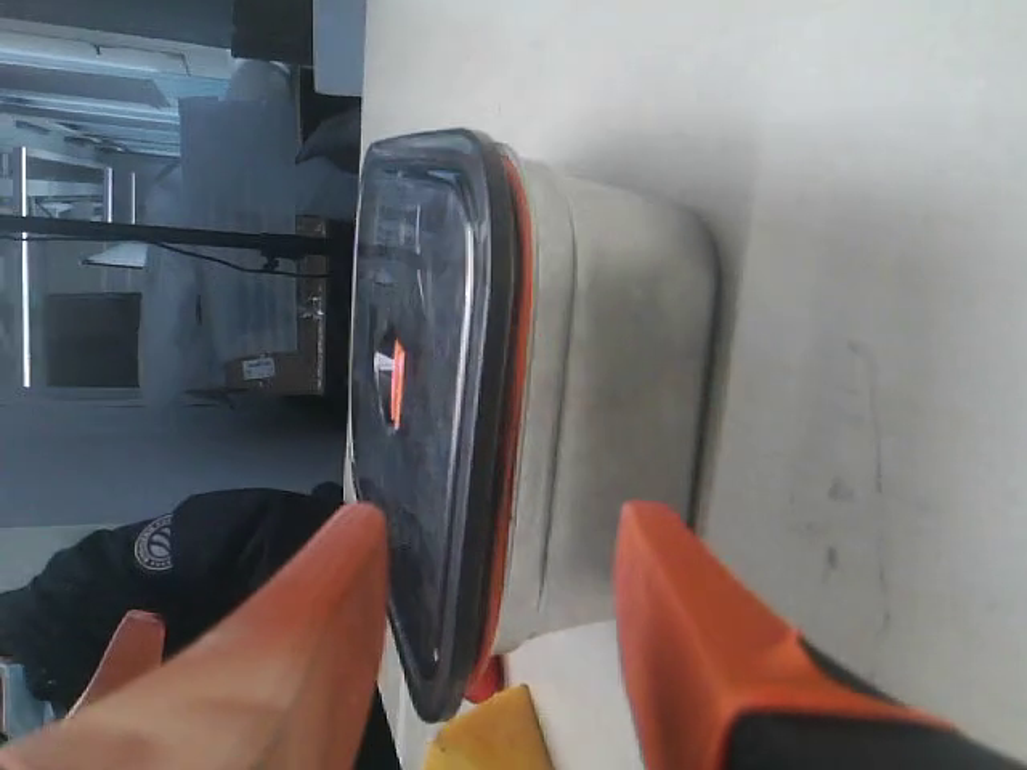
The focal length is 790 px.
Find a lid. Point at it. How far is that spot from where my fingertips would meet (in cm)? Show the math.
Where the fingertips would meet: at (507, 561), depth ≈ 12.0 cm
Lid: at (437, 244), depth ≈ 21.0 cm
Ahead = object depth − fingertip depth = 21.0 − 12.0 = 9.0 cm
Right of the fingertips ≈ -1.9 cm
Down from the fingertips ≈ -6.0 cm
Total distance = √(ahead² + right² + down²) = √(9.0² + (-1.9)² + (-6.0)²) = 11.0 cm
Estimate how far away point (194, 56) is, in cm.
385.4
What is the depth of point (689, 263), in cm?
20.7
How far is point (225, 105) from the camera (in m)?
1.923
